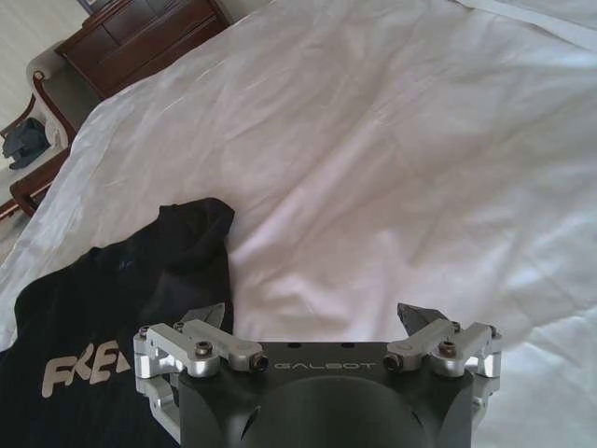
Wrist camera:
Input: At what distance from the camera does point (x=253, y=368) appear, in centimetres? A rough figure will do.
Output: That's 12cm.
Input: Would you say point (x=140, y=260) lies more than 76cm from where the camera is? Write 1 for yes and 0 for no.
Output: 0
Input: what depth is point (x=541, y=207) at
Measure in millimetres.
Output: I'd say 279mm.
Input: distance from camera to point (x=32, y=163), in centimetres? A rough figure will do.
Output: About 291cm from the camera.
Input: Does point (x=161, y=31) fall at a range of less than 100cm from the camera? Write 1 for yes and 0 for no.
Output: 0
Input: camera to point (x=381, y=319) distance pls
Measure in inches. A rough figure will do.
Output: It's roughly 12in from the lens.
